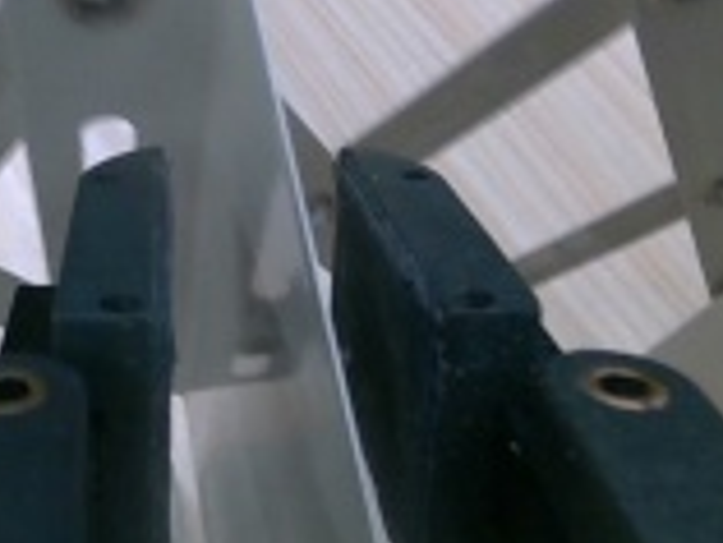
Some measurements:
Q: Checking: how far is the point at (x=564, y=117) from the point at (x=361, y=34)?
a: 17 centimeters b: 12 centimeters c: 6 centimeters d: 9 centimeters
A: c
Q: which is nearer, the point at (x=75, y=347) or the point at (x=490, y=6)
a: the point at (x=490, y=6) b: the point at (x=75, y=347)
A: b
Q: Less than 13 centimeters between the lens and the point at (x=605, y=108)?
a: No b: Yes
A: a
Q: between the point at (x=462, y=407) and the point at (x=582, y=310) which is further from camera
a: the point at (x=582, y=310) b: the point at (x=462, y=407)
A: a
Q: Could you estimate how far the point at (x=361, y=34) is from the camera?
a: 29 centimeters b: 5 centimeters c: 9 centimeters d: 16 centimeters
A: a
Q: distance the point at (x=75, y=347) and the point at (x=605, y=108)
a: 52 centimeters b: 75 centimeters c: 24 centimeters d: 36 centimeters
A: c
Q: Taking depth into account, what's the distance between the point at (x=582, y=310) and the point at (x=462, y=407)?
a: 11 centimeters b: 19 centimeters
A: b
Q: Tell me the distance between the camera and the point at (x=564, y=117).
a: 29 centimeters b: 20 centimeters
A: a
